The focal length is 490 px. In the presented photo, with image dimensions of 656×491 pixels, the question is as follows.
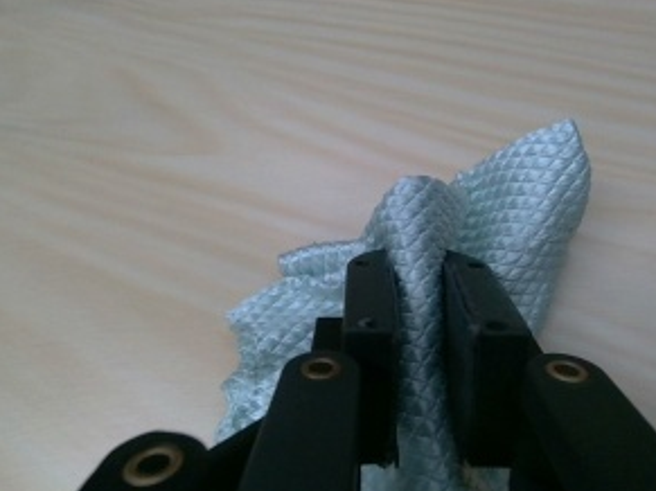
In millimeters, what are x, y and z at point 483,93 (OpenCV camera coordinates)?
(48, -47, 147)

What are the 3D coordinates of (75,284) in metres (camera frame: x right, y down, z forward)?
(-0.075, 0.012, 0.151)

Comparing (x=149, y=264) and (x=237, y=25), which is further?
(x=237, y=25)

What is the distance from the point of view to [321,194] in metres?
0.144

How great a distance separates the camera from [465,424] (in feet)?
0.234

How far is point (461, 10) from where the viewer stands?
6.61 inches

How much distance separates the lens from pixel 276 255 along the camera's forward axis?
0.452 ft

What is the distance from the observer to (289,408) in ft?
0.198

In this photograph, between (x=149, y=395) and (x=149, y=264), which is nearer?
(x=149, y=395)

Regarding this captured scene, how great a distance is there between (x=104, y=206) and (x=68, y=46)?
0.095m

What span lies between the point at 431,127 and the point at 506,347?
0.094m

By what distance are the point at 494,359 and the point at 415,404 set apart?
2.0 cm

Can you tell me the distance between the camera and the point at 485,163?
0.348 feet

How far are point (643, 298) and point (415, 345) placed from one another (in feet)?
0.197

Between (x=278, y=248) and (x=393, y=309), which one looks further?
(x=278, y=248)

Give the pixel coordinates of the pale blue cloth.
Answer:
(497, 197)

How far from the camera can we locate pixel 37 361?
14.1 cm

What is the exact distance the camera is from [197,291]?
13.9 centimetres
